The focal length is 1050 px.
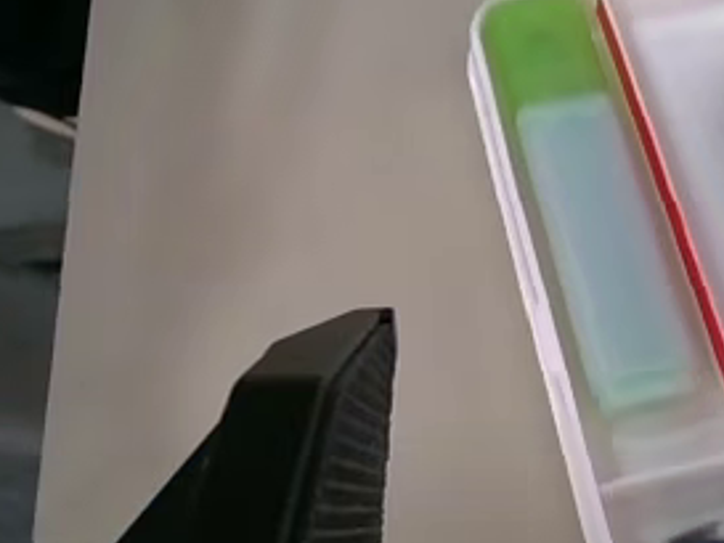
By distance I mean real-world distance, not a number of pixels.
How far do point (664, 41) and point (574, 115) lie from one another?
0.037 m

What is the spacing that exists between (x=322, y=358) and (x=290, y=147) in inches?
8.56

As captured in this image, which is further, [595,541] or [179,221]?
[179,221]

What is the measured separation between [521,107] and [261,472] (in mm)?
217

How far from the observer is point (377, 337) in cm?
9.4

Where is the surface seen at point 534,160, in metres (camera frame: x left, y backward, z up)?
(-0.045, -0.271, 0.029)

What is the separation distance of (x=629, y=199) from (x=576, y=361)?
4.4 cm

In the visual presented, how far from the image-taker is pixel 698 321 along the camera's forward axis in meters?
0.242

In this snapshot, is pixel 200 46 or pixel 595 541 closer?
pixel 595 541

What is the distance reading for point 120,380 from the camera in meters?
0.271

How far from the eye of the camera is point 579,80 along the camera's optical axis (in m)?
0.276

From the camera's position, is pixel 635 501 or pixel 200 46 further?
pixel 200 46

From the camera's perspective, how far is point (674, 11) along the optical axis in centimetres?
28.6

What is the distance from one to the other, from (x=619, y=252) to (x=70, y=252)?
14.3 centimetres

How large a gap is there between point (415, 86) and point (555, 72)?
4.3cm

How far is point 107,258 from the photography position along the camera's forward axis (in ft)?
0.944

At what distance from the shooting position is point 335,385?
7.9 centimetres

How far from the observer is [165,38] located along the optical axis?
322 mm

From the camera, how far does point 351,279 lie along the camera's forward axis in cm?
27.4

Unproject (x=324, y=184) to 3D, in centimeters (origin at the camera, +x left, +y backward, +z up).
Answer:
(1.0, -28.9, 2.4)

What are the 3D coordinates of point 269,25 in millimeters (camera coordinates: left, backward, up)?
(27, -319, 74)
